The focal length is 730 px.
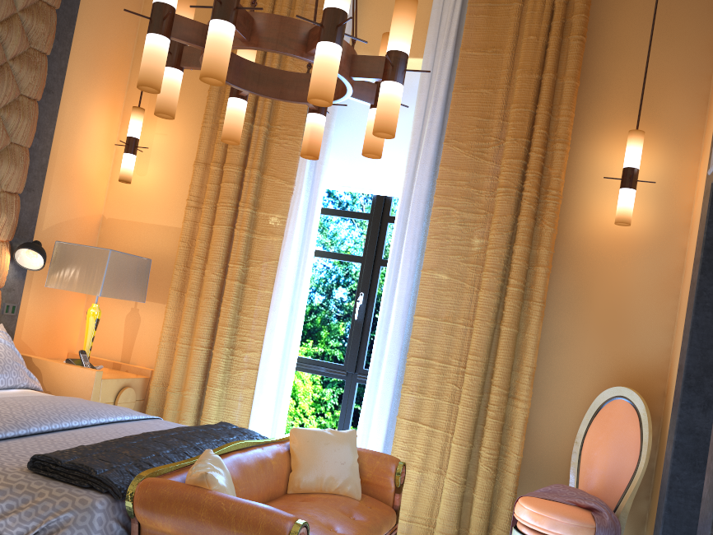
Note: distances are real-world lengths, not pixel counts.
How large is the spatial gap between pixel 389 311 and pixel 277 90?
178 cm

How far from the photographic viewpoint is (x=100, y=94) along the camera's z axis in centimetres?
512

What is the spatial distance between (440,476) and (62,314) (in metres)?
2.81

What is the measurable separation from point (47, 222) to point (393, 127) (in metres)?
2.99

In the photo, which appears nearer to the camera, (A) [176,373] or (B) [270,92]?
(B) [270,92]

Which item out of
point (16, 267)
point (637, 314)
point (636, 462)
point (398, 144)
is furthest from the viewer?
point (398, 144)

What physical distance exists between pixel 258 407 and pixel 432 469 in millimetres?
1161

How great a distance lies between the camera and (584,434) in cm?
410

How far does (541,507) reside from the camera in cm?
362

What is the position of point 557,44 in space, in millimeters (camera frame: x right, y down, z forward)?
(1180, -1306, 4337)

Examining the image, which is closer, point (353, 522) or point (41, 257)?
point (353, 522)

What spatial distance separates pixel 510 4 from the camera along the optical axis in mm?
4487

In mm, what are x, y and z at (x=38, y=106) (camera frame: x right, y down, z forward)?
(-1967, -994, 4497)

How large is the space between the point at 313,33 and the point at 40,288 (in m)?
3.08

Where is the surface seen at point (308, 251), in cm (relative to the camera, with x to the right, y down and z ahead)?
(-31, -10, 472)

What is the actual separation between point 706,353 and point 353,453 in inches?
67.1

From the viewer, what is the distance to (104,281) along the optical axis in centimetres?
443

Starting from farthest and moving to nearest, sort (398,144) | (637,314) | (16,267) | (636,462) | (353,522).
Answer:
1. (398,144)
2. (16,267)
3. (637,314)
4. (636,462)
5. (353,522)

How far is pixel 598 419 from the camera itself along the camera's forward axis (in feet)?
13.3

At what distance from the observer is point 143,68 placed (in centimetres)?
265

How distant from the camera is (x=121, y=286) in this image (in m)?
4.61

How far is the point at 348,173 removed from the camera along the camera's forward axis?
16.6 ft

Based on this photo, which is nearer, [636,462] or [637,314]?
[636,462]
